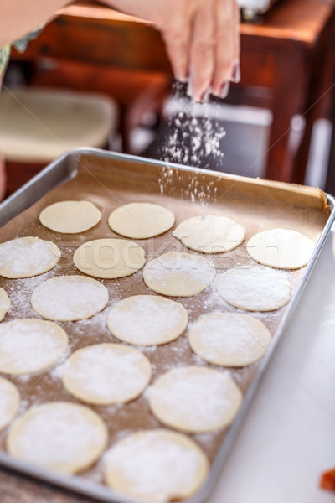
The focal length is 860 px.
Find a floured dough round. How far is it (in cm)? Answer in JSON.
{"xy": [58, 437], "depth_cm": 68.3}
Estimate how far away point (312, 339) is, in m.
0.785
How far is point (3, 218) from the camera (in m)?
0.931
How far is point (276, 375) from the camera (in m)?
0.744
